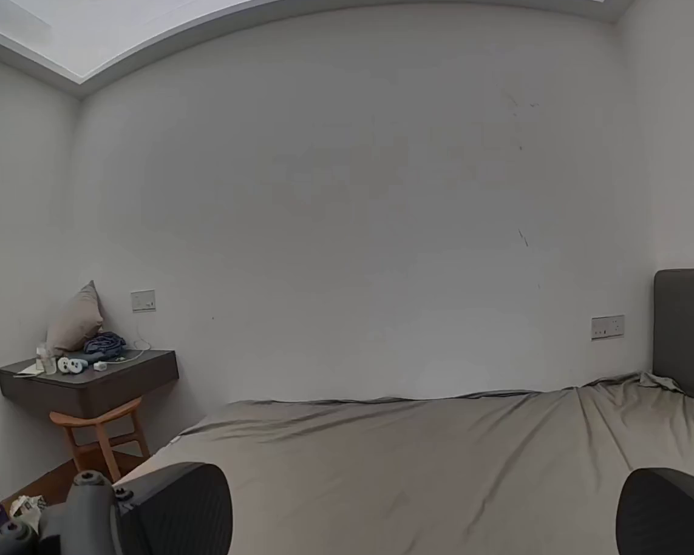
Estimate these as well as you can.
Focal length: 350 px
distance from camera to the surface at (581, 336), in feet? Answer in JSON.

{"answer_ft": 4.0}

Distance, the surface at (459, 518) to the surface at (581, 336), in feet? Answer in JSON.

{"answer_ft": 3.4}

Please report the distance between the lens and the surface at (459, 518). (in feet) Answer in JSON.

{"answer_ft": 1.9}

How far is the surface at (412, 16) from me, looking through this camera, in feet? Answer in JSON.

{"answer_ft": 4.5}

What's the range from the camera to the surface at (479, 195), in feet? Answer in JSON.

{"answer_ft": 4.3}

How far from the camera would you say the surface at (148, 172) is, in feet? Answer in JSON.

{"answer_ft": 5.4}

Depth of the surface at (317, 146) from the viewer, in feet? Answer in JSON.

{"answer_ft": 4.7}

